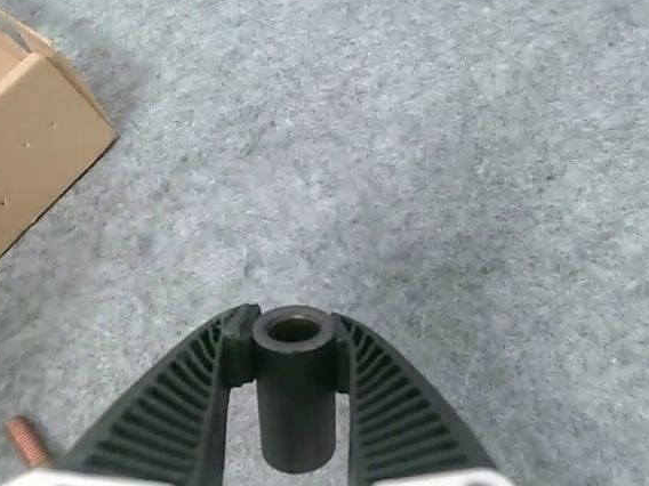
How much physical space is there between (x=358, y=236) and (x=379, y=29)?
13.1 centimetres

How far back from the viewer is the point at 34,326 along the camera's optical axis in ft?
0.844

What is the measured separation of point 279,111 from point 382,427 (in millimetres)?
222

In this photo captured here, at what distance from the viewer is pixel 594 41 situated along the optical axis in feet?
0.868

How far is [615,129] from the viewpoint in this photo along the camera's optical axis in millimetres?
242

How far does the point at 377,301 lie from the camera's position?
0.230 meters

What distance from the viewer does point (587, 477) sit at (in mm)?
188

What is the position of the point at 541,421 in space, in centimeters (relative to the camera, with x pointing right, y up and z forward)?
(8.3, -6.8, 19.8)

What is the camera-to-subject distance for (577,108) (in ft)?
0.821

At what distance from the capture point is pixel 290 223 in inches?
9.99

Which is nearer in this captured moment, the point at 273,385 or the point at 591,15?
the point at 273,385

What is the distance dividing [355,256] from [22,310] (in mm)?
172

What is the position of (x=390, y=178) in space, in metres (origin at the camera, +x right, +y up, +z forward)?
(0.032, 0.032, 0.253)

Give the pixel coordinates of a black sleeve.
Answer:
[293, 410]

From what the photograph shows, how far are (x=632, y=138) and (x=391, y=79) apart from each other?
12.0cm

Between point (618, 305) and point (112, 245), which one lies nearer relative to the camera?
point (618, 305)

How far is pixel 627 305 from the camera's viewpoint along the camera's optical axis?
0.210 metres

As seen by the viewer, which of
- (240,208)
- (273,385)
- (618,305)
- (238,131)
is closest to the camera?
(273,385)
